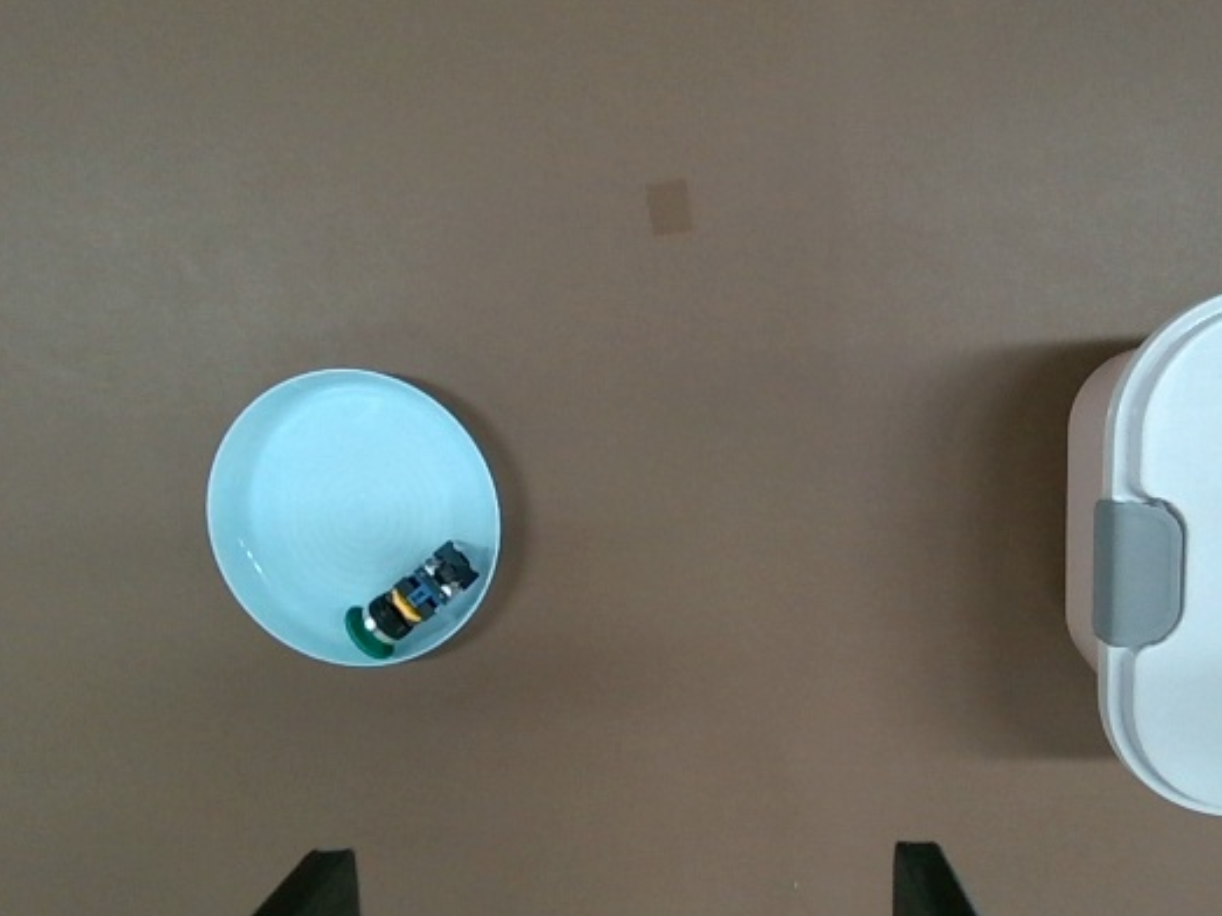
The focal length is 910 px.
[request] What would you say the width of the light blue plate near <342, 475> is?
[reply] About 0.184 m.
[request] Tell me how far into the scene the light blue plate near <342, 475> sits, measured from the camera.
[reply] The light blue plate near <342, 475> sits about 0.559 m away.
